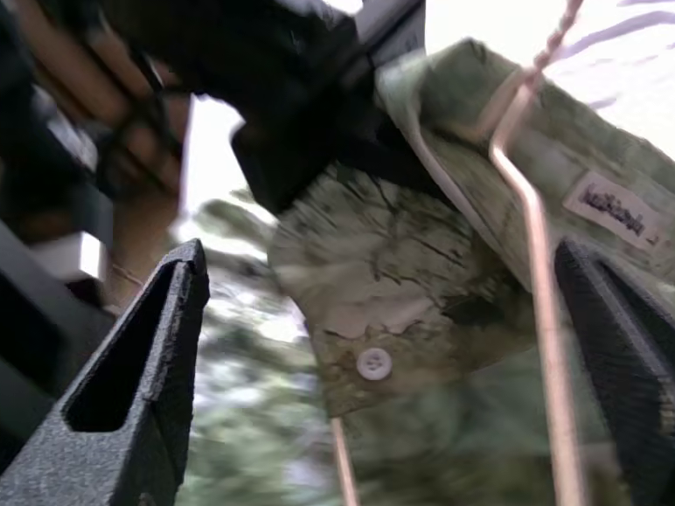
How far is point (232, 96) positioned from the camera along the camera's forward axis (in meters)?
0.246

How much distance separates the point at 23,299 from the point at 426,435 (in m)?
0.311

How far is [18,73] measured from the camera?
610mm

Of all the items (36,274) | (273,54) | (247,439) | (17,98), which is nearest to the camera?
(273,54)

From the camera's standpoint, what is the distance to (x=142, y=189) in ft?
5.259

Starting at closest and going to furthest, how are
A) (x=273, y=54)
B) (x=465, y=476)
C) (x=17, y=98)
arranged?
1. (x=273, y=54)
2. (x=465, y=476)
3. (x=17, y=98)

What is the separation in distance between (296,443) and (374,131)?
22.7cm

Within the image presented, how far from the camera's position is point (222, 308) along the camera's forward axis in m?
0.473

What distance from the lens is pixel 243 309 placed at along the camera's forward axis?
0.459 m

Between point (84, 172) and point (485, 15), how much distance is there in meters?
0.491

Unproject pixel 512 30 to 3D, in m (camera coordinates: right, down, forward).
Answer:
(0.165, -0.210, 0.537)

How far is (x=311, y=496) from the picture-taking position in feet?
1.135

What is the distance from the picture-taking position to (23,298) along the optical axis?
41.9 cm

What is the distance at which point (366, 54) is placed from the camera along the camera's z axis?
232mm

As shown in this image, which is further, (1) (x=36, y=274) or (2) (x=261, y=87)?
(1) (x=36, y=274)

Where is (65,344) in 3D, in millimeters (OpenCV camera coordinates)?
(-224, 76, 459)

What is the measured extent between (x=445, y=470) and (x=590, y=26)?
1.258ft

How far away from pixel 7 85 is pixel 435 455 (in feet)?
1.901

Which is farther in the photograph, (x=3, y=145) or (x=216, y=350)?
(x=3, y=145)

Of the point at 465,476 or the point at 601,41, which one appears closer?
the point at 465,476

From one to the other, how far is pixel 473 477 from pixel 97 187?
57.1 centimetres

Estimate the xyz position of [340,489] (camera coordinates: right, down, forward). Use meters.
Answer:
(0.002, 0.146, 0.340)

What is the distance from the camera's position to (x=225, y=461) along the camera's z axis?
384 mm
